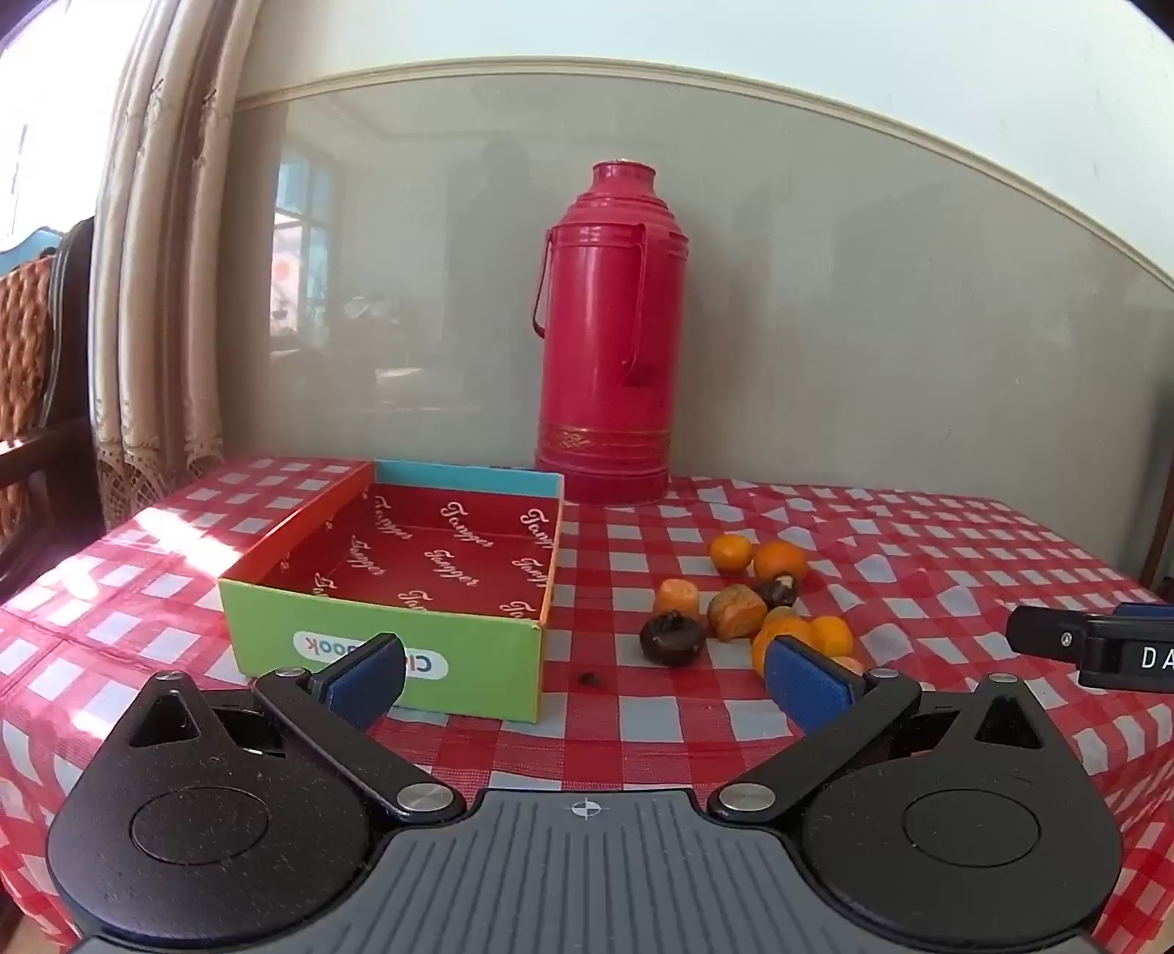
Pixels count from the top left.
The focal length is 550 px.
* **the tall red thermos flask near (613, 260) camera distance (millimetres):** 487
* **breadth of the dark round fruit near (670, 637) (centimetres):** 3.6
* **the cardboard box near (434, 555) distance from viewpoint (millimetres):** 412
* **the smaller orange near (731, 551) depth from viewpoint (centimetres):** 42.1
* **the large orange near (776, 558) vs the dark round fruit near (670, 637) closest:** dark round fruit
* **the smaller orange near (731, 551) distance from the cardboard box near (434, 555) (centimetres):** 23.2
